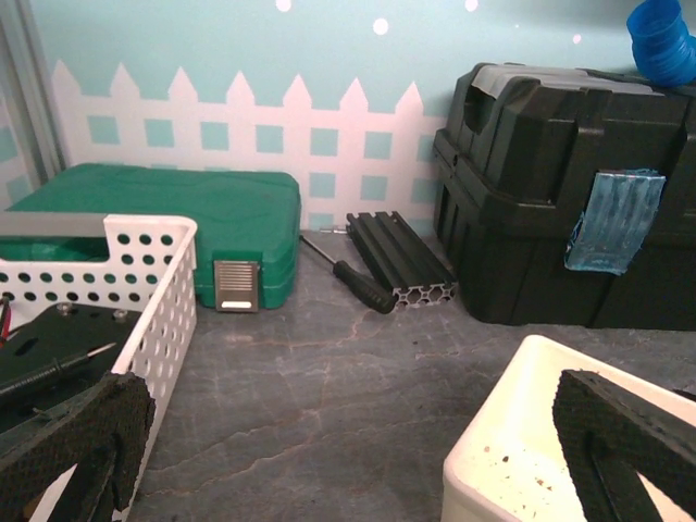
As for the surface at (498, 467) and the surface at (388, 156), the farther away is the surface at (388, 156).
Compared with the surface at (88, 467), the surface at (448, 383) is farther from the lens by 21.2 centimetres.
In the depth comparison of the surface at (659, 234) and the surface at (536, 438), the closer one is the surface at (536, 438).
The image puts the surface at (536, 376) at a depth of 23.0 centimetres.
The surface at (536, 438) and the surface at (448, 383) are 6.7 centimetres apart.
